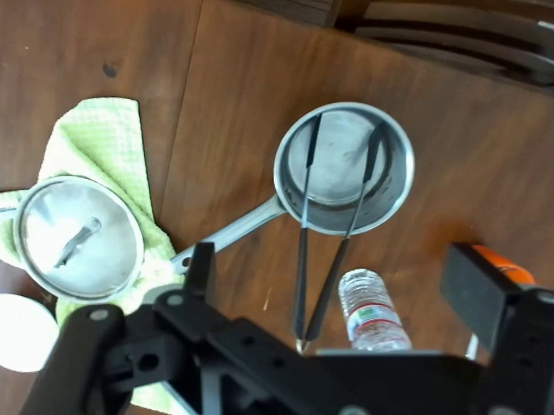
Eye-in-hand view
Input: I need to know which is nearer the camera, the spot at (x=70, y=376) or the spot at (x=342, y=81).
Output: The spot at (x=70, y=376).
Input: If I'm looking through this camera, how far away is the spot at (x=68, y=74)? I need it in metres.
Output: 0.526 m.
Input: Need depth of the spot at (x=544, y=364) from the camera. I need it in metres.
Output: 0.087 m.
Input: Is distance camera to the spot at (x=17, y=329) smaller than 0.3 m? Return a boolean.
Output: False
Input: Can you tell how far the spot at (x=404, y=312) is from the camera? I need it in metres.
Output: 0.629 m.
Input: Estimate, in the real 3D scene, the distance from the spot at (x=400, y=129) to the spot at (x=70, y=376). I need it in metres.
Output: 0.431 m.
